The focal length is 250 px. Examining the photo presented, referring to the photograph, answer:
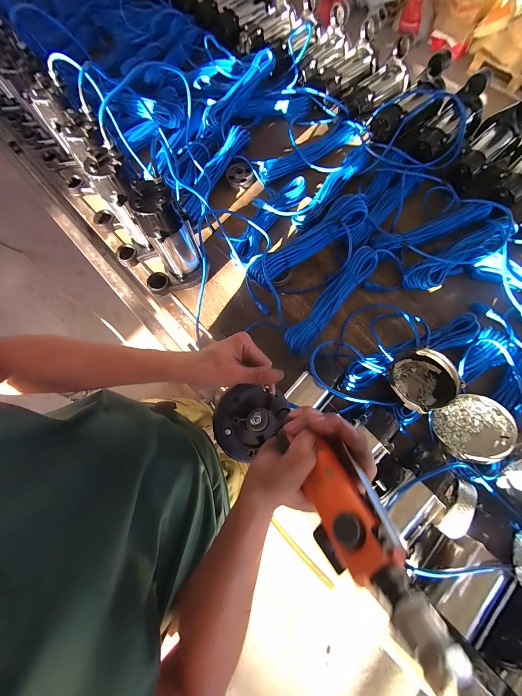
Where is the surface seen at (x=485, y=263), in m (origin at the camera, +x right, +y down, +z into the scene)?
(0.581, -0.218, 0.657)

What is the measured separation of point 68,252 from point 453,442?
7.926ft

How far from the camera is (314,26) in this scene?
96.6cm

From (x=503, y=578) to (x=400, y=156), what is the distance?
1.04 m

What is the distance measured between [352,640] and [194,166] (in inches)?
82.20

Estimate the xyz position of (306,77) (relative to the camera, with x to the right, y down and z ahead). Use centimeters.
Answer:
(16.5, -97.4, 91.5)

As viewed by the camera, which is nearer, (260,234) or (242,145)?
(260,234)

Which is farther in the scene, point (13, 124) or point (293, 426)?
point (13, 124)

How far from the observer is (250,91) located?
900 mm

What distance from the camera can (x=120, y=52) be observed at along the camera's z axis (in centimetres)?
104.8

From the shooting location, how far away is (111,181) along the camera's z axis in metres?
0.53

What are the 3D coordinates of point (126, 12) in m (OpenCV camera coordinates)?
(-0.581, -1.450, 1.097)

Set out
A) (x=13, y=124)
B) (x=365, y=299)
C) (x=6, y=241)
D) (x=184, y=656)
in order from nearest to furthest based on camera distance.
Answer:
(x=184, y=656), (x=365, y=299), (x=13, y=124), (x=6, y=241)

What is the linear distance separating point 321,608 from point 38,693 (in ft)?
5.22

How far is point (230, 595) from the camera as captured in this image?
0.26 metres

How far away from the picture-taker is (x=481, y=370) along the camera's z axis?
598 mm

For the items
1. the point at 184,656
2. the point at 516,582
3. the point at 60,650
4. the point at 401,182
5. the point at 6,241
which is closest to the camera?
the point at 60,650

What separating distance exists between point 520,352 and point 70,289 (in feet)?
7.75

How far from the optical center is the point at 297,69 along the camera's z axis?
2.980 ft

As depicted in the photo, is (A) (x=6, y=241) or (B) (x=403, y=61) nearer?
(B) (x=403, y=61)

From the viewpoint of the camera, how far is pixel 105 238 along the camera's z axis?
79.1cm

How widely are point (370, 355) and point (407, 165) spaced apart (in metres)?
0.62

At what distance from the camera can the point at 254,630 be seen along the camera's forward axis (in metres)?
1.21
